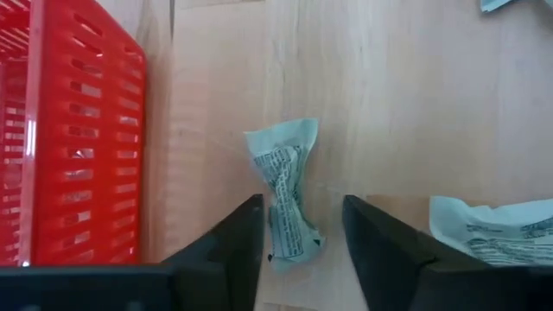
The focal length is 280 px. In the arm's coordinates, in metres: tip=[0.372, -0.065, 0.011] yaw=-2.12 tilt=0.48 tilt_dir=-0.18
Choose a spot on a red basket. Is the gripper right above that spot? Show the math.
Red basket: pixel (73, 60)
Where the gripper would land: (304, 207)
Gap right in the image ≈ -0.066 m
Gap up in the image ≈ 0.046 m
Image right, in the arm's axes = (cos(yaw), sin(yaw)) = (cos(-2.12), sin(-2.12)) = (-0.522, -0.853)
Image up, in the arm's axes = (-sin(yaw), cos(yaw)) = (0.853, -0.522)
Move = gap right × image right + gap up × image up = -0.066 × (-0.522, -0.853) + 0.046 × (0.853, -0.522) = (0.074, 0.032) m
Goal = tip + move = (0.372, -0.065) + (0.074, 0.032) = (0.446, -0.033) m
Length of the move = √(0.074² + 0.032²) = 0.081 m
Lined up (within 0.02 m)? 0.081 ≥ 0.02, so no
